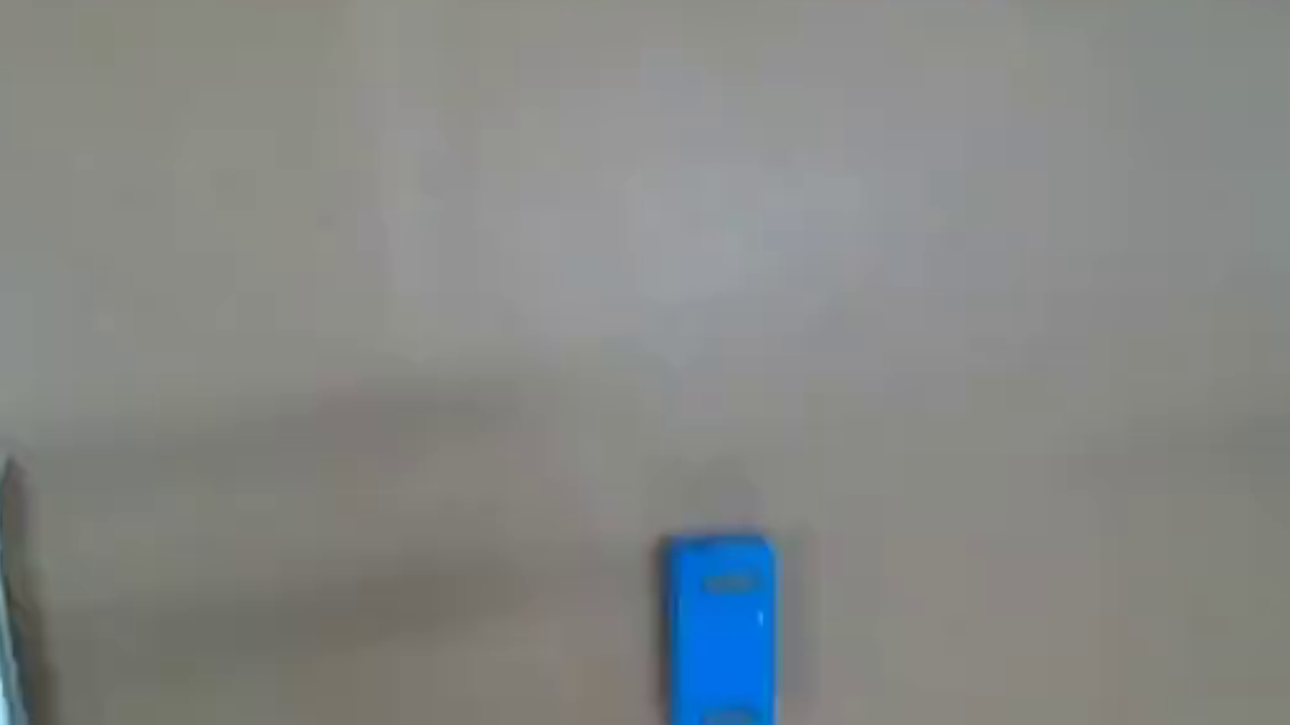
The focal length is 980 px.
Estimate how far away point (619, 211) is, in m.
0.50
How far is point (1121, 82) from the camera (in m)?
0.52
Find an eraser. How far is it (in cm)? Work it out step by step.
Pixel: (718, 637)
Endpoints: (662, 642), (779, 642)
Apparent size = 779 − 662 = 117 px
Physical size ≈ 5.9 cm
Distance = focal length × physical size / apparent size = 980 × 5.9 / 117 = 49.4 cm
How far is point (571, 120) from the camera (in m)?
0.49
